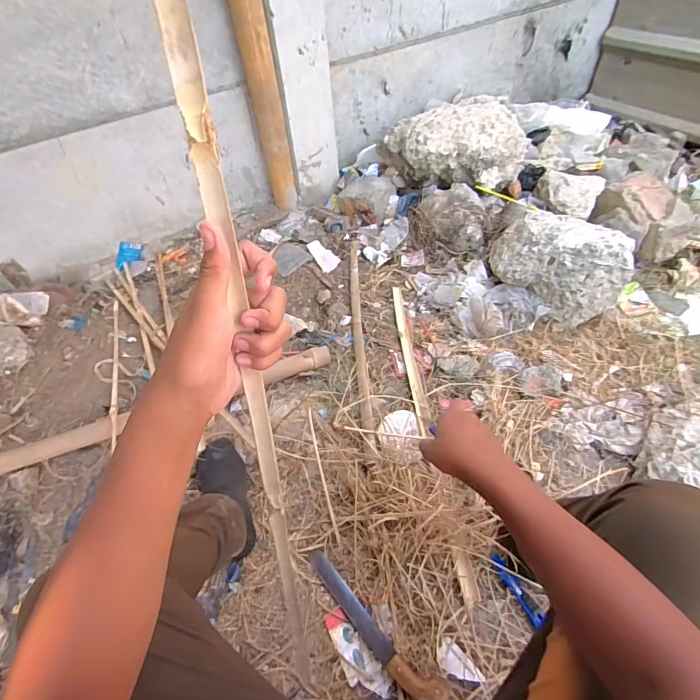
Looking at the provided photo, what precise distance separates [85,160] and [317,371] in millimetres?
924

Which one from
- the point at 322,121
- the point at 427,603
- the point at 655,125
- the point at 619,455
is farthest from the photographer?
the point at 655,125

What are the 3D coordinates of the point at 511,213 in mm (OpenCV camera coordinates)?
(509, -432, 1313)

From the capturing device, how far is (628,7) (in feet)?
5.095

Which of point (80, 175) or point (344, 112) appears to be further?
point (344, 112)

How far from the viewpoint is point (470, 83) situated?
1575mm

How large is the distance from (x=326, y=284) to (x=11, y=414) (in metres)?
0.903

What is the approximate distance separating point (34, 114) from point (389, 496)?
1304 mm

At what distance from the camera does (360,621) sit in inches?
28.24

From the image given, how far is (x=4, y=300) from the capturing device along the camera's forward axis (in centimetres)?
122.7

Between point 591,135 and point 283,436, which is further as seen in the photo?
point 591,135

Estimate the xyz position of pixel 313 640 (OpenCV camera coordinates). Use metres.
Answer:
(-0.063, 0.496, 0.705)

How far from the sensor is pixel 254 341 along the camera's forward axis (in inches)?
12.70

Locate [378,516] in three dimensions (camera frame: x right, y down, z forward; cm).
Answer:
(5.6, 32.4, 80.7)

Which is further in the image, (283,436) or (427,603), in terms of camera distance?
(283,436)

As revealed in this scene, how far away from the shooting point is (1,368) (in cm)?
111.1

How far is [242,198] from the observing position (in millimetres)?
1501

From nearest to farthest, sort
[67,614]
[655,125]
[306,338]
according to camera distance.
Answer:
1. [67,614]
2. [306,338]
3. [655,125]

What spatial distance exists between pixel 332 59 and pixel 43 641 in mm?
1572

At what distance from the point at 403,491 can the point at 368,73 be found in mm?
1367

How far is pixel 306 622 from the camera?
723 mm

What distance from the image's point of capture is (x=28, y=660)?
0.261 m

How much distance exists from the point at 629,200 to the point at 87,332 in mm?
1643
